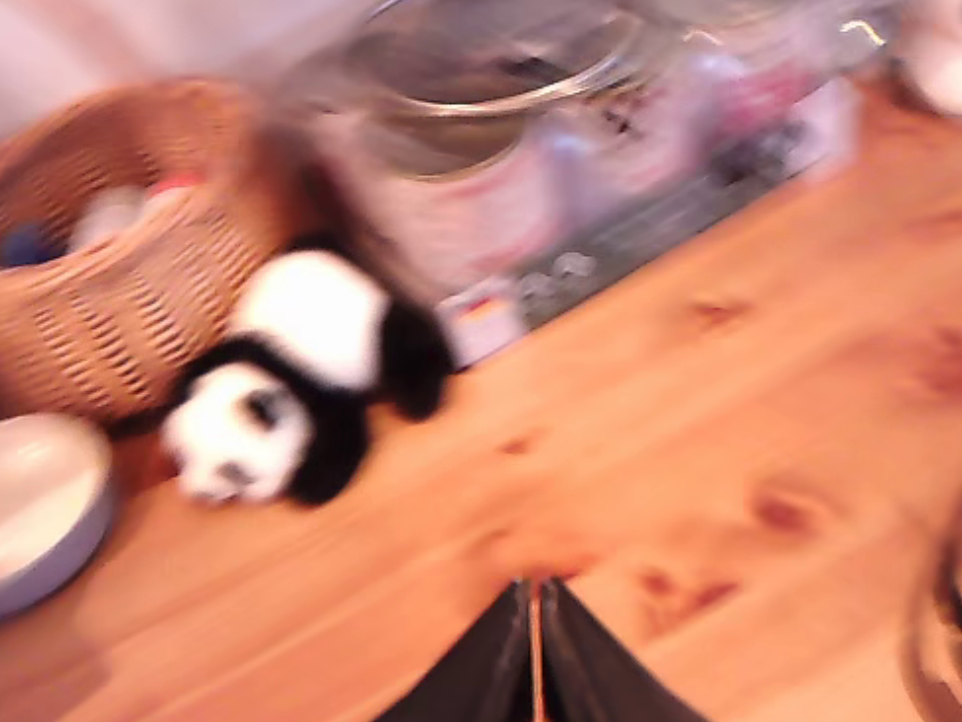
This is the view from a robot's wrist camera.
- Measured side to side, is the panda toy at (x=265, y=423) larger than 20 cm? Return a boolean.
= false
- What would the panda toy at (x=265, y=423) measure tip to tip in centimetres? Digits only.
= 14.7
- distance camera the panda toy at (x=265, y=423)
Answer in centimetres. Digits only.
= 46.2
